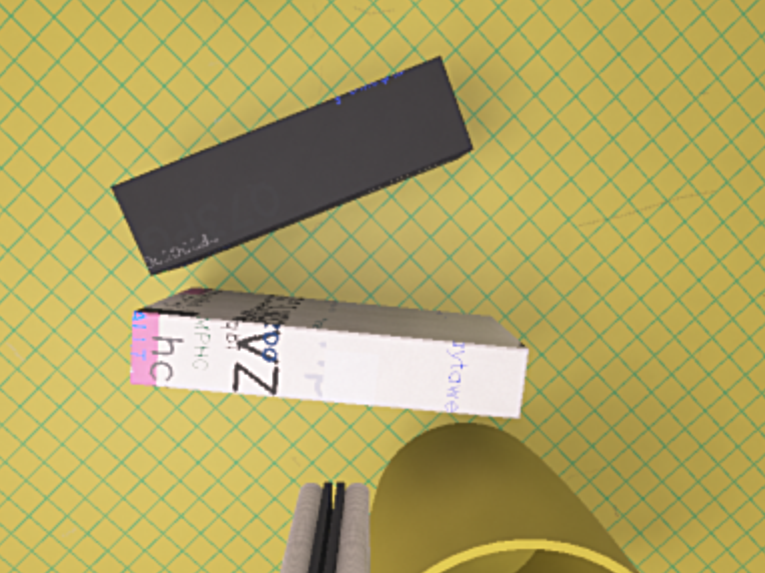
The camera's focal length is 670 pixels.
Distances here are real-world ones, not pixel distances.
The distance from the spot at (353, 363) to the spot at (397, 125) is 3.2 inches.
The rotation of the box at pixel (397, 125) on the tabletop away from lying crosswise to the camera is 21°.
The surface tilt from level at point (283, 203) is 0°.
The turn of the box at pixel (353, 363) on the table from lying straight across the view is 6°.
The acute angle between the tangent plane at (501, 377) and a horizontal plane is 0°.
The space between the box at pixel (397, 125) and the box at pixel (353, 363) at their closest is 0.3 inches.
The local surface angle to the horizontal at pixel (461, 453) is 86°.
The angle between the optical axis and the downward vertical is 6°.
